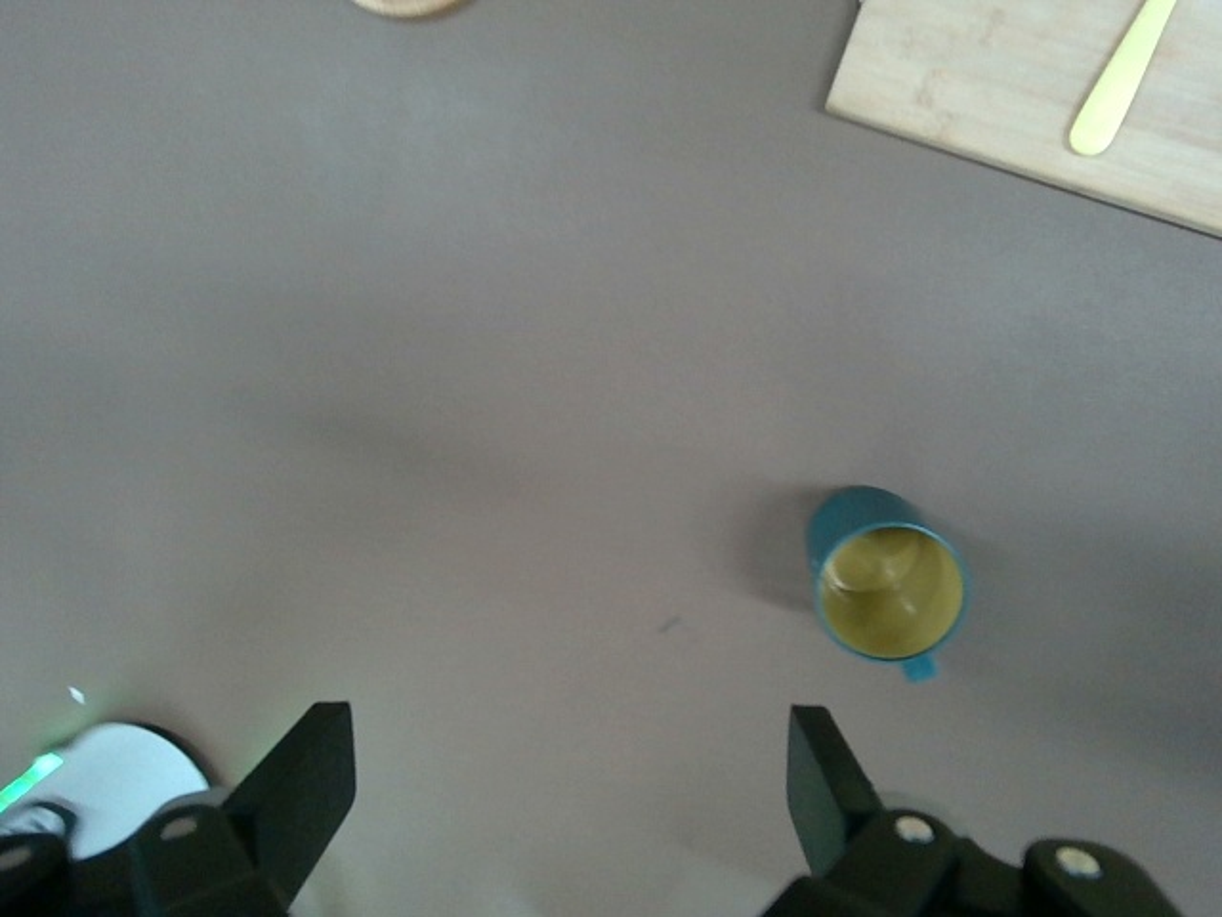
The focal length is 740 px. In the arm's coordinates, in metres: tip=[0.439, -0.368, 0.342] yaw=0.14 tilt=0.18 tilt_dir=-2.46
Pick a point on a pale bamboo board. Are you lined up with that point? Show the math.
Pale bamboo board: at (986, 81)
Where the gripper would land: (683, 463)
Error right in the image ~ 0.174 m
Error up in the image ~ 0.225 m
Image right, in the arm's axes = (cos(yaw), sin(yaw)) = (cos(0.14), sin(0.14)) = (0.990, 0.140)
Image up, in the arm's axes = (-sin(yaw), cos(yaw)) = (-0.140, 0.990)
Move = error right * image right + error up * image up = 0.174 * (0.990, 0.140) + 0.225 * (-0.140, 0.990) = (0.141, 0.247) m
Target = tip + move = (0.439, -0.368) + (0.141, 0.247) = (0.580, -0.121) m
Distance to move = sqrt(0.141**2 + 0.247**2) = 0.284 m
Lined up (within 0.02 m)? 0.284 >= 0.02, so no
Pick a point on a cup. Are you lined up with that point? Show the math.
Cup: at (892, 587)
Where the gripper would land: (683, 463)
Error right in the image ~ 0.137 m
Error up in the image ~ -0.079 m
Image right, in the arm's axes = (cos(yaw), sin(yaw)) = (cos(0.14), sin(0.14)) = (0.990, 0.140)
Image up, in the arm's axes = (-sin(yaw), cos(yaw)) = (-0.140, 0.990)
Move = error right * image right + error up * image up = 0.137 * (0.990, 0.140) + (-0.079) * (-0.140, 0.990) = (0.147, -0.059) m
Target = tip + move = (0.439, -0.368) + (0.147, -0.059) = (0.586, -0.427) m
Distance to move = sqrt(0.147**2 + (-0.059)**2) = 0.158 m
Lined up (within 0.02 m)? 0.158 >= 0.02, so no
